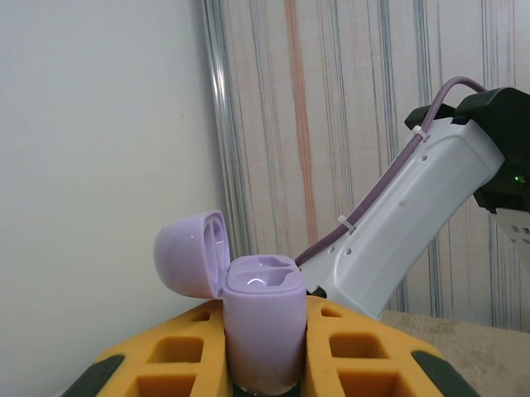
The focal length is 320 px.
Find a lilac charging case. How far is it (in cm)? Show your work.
Position in the image: (260, 289)
Opposite edges: (190, 217), (301, 374)
Apparent size = sqrt((301 - 190)**2 + (374 - 217)**2) = 192 px
Physical size ~ 4.5 cm
Distance = focal length * physical size / apparent size = 320 * 4.5 / 192 = 7.5 cm
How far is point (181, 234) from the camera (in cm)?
7.6
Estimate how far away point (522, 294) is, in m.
0.645
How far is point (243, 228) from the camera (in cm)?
101.4
